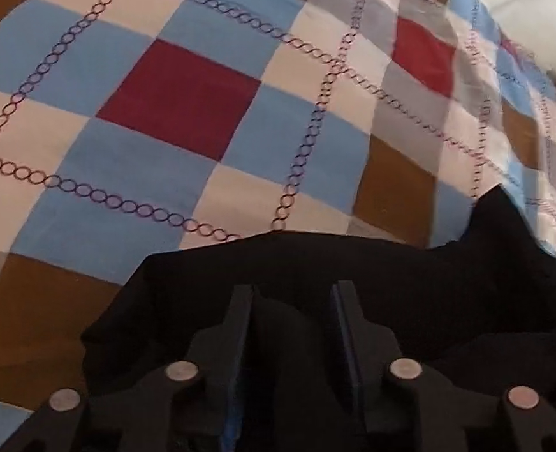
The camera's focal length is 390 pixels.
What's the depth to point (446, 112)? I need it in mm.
303
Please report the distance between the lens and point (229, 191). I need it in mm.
204
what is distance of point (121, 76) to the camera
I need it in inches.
7.5
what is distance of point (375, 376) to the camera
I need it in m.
0.084
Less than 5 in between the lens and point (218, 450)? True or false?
True
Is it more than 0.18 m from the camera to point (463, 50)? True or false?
True
